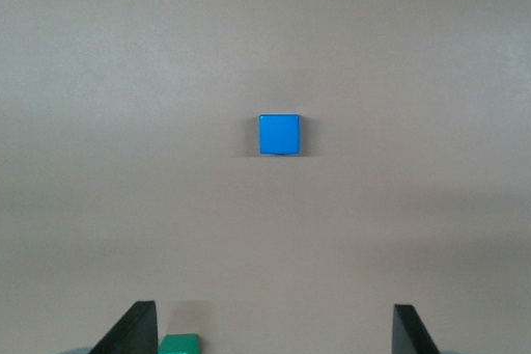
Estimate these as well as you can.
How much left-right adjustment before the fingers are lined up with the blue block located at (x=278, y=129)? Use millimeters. 20 millimeters left.
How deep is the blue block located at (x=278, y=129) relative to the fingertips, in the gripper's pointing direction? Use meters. 0.356 meters.
